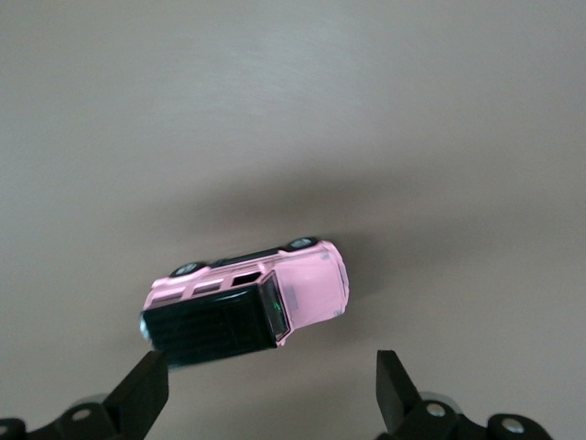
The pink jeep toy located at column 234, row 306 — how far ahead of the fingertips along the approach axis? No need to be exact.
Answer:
3 cm
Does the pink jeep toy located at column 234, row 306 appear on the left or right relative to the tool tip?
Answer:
Left
